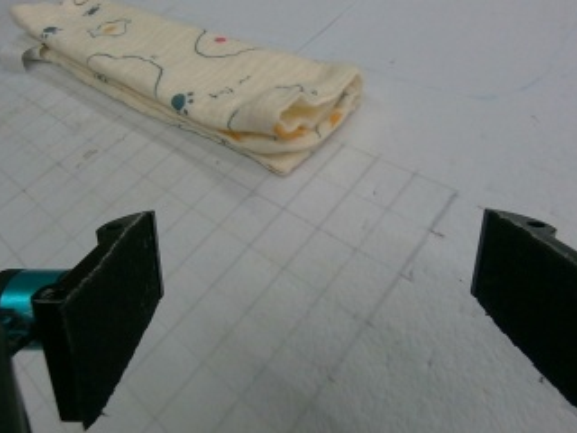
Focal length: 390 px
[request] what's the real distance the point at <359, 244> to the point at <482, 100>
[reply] Somewhere around 10.4cm.
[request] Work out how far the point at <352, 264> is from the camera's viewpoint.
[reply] That's 15.5cm.
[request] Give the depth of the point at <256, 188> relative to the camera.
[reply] 18.7cm, roughly.
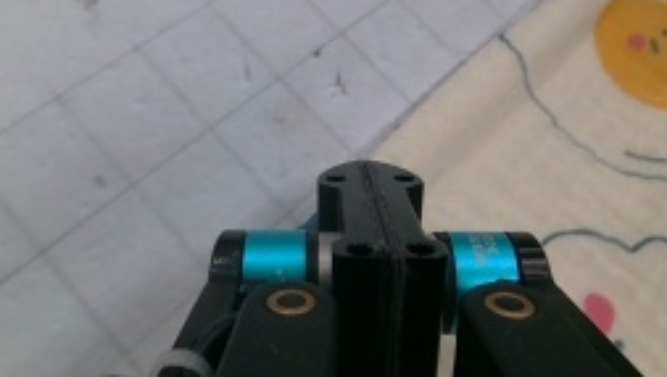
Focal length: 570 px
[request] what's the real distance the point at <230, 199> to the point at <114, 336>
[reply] Somewhere around 3.3cm.
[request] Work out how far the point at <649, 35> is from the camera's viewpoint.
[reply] That's 16.0cm.
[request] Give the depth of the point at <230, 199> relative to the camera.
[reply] 11.3cm, roughly.
